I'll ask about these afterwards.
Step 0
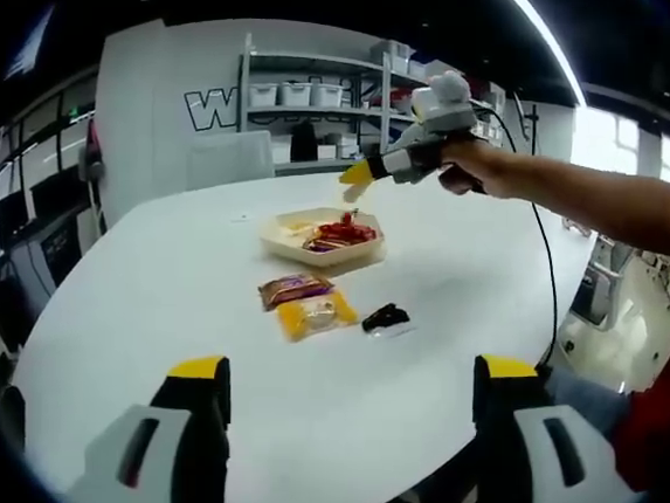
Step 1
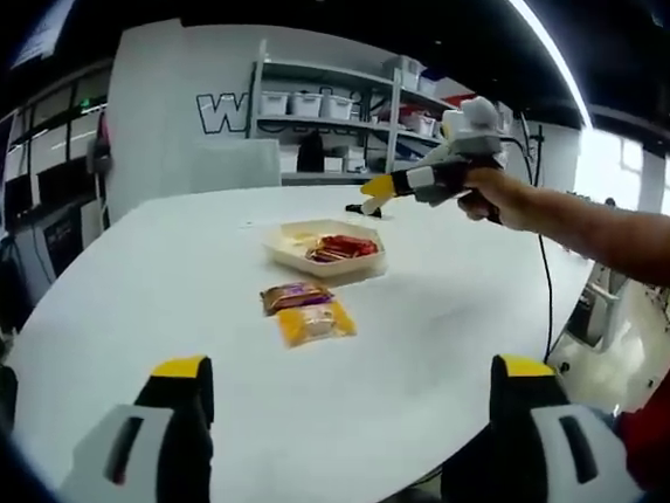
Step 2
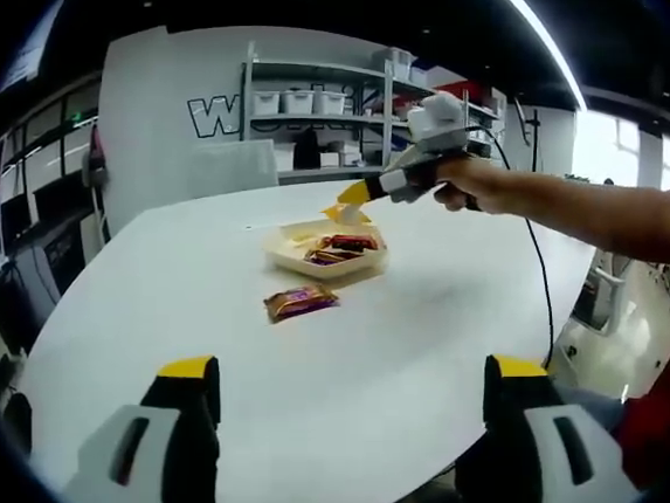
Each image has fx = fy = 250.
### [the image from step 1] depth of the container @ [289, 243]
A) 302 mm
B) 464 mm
B) 464 mm

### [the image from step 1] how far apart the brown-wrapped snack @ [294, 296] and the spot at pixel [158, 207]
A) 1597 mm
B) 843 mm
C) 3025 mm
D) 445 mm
B) 843 mm

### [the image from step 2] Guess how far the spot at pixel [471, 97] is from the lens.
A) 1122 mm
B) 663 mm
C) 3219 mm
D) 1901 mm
C) 3219 mm

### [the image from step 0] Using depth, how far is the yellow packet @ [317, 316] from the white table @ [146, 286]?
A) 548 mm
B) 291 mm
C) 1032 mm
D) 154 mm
B) 291 mm

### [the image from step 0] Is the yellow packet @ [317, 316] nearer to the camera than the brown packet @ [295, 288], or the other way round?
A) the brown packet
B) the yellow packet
B) the yellow packet

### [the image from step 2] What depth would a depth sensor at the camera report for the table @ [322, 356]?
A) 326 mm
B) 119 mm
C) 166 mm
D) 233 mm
D) 233 mm

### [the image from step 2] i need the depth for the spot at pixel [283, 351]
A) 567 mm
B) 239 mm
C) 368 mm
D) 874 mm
B) 239 mm

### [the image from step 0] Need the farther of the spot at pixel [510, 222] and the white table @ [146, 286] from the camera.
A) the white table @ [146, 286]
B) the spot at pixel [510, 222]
B) the spot at pixel [510, 222]

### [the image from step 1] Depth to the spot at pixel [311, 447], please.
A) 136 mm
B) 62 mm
A) 136 mm

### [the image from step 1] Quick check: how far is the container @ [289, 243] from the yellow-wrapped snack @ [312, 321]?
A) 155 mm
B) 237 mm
B) 237 mm

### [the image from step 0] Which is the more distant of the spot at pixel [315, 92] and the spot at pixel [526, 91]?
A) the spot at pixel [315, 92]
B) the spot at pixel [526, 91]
B) the spot at pixel [526, 91]

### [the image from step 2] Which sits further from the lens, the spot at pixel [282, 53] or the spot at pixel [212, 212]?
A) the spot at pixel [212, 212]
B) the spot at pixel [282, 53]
B) the spot at pixel [282, 53]

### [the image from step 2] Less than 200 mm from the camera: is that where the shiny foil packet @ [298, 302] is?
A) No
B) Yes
A) No

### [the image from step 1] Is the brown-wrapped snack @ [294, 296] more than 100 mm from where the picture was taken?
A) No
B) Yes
B) Yes

